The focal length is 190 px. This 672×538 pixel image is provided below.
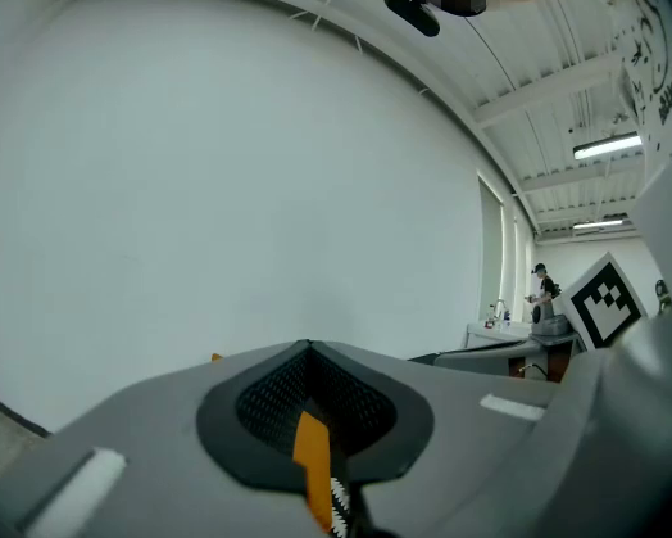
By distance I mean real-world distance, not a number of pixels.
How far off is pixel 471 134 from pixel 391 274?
2078 millimetres

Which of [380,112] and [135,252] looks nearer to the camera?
[135,252]

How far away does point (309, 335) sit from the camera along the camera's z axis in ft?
2.498

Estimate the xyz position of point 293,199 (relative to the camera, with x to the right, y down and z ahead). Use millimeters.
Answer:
(-166, -272, 714)

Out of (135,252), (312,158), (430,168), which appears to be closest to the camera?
(135,252)

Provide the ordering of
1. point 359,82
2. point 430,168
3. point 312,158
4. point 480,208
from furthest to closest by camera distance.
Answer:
point 480,208 > point 430,168 > point 359,82 > point 312,158

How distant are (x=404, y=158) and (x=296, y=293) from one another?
1.019m

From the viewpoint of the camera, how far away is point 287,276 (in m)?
0.713

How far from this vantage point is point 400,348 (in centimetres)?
104.7

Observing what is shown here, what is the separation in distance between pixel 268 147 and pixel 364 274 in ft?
2.267

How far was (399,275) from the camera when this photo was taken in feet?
3.350

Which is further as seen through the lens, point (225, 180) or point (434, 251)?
point (434, 251)

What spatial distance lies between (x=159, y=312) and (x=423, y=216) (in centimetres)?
138.3

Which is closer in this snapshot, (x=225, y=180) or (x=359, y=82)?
(x=225, y=180)

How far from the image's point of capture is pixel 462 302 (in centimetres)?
141.9

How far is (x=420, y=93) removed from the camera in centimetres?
123.4

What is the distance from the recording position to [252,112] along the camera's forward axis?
60.1 centimetres

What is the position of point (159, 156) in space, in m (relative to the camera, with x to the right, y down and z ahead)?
(-0.607, -0.385, 0.442)

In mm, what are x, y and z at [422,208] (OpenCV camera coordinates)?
(545, -365, 1136)

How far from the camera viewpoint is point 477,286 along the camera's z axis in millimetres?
1581

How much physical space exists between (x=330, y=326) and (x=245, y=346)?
0.347 meters

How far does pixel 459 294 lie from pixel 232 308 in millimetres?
1522

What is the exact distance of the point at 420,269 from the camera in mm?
1115
